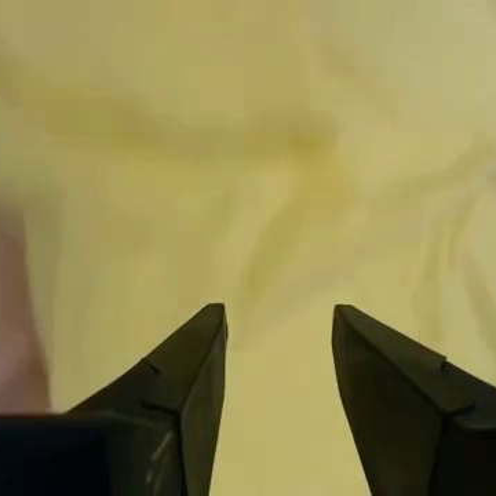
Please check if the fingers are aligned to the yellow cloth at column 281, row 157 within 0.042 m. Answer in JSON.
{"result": true}
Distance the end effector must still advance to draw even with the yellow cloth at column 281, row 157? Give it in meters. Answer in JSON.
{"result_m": 0.109}
